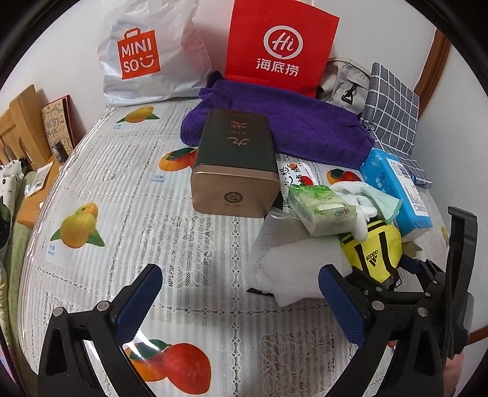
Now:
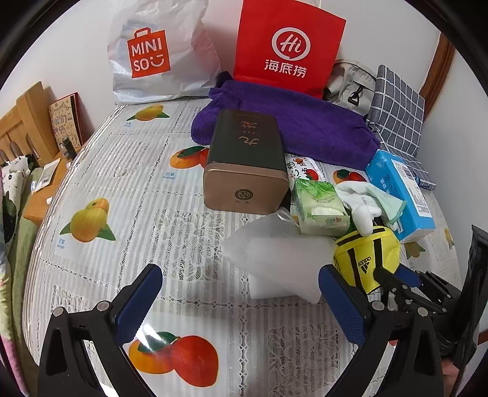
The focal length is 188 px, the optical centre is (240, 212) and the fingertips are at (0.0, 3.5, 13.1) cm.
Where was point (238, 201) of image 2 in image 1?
[228, 204]
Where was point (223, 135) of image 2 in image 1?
[211, 136]
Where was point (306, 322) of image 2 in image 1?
[300, 327]
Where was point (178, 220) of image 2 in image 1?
[167, 225]
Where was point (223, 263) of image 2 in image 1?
[213, 268]
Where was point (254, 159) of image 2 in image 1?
[244, 160]
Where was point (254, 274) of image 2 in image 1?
[246, 279]
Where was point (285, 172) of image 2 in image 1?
[276, 174]
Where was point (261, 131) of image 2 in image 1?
[251, 131]
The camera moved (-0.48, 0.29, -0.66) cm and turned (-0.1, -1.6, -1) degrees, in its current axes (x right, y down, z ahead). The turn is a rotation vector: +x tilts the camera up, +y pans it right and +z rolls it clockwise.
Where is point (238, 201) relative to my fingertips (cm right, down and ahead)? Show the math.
In image 1: (228, 204)
Lens distortion: small
With the camera's turn undone = (228, 204) rotated by (0.1, 1.6, 1) degrees = (233, 204)
Shift in x = 233 - 238 = -5 px, too small to triangulate
Depth ≈ 19.2 cm
Right of the camera = (x - centre x) * depth / focal length = (238 - 240) * 19.2 / 188 = -0.2 cm
Down from the camera = (y - centre y) * depth / focal length = (201 - 212) * 19.2 / 188 = -1.1 cm
Offset = (right, down, depth) - fingertips = (-0.2, -1.1, 19.2) - (0.0, 3.5, 13.1) = (-0.2, -4.6, 6.1) cm
Would the fingertips close on that exact spot? no
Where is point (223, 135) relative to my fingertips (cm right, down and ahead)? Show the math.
In image 1: (211, 136)
Lens distortion: small
With the camera's turn undone = (211, 136) rotated by (0.1, 1.6, 1) degrees = (218, 135)
Shift in x = 218 - 223 = -5 px, too small to triangulate
Depth ≈ 18.4 cm
Right of the camera ≈ -1.9 cm
Down from the camera ≈ -8.0 cm
Offset = (right, down, depth) - fingertips = (-1.9, -8.0, 18.4) - (0.0, 3.5, 13.1) = (-1.9, -11.5, 5.3) cm
Would the fingertips close on that exact spot? no
